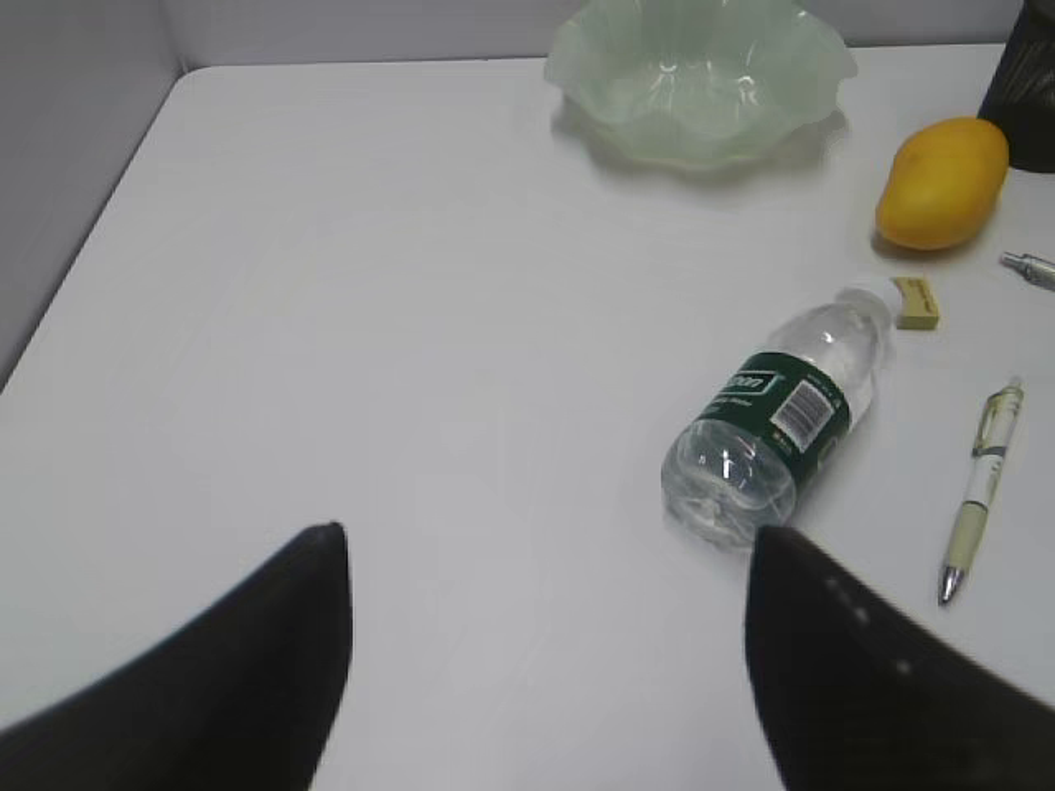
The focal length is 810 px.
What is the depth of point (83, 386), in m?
0.460
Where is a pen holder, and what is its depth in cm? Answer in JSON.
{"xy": [1019, 99], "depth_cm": 54.3}
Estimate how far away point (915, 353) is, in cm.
45.4
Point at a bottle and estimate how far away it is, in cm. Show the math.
Position in the image: (737, 468)
Edge pixels: (741, 369), (838, 440)
Apparent span = sqrt((838 - 741)**2 + (440 - 369)**2) = 120 px
True span ~ 5.4 cm
Depth = focal length * true span / apparent span = 810 * 5.4 / 120 = 36.5 cm
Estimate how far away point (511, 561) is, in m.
0.378
